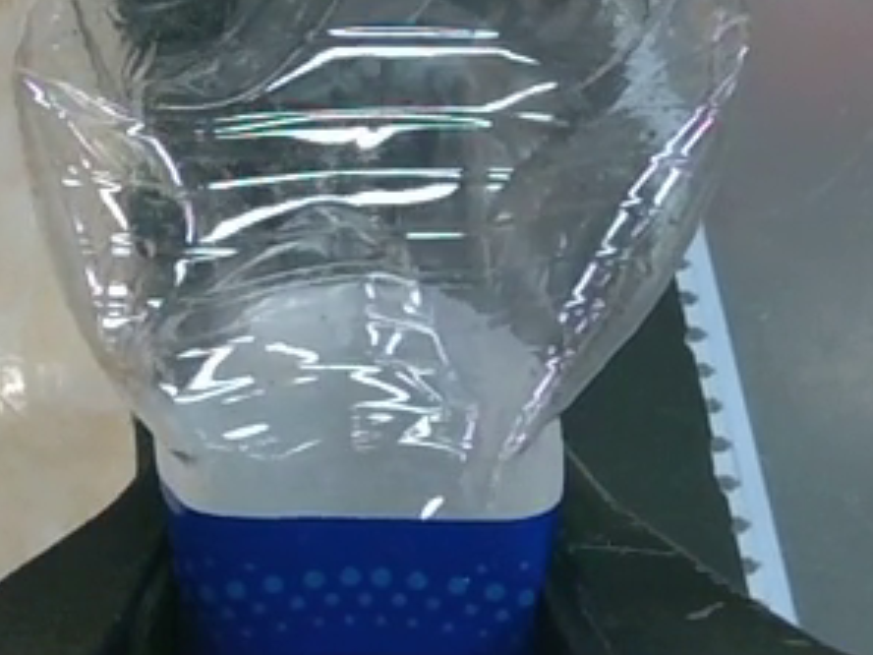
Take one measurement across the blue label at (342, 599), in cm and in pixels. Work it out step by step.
Real size: about 2.6 cm
Edges: (182, 595), (535, 604)
Size in the image = sqrt((535 - 182)^2 + (604 - 595)^2) = 353 px
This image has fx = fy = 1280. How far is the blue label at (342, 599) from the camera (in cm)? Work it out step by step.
Depth = focal length * real size / size in the image = 1280 * 2.6 / 353 = 9.4 cm
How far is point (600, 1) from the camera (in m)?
0.10
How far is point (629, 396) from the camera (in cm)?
34.7
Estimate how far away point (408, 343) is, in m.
0.09
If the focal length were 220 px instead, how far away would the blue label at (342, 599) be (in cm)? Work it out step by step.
Depth = focal length * real size / size in the image = 220 * 2.6 / 353 = 1.6 cm
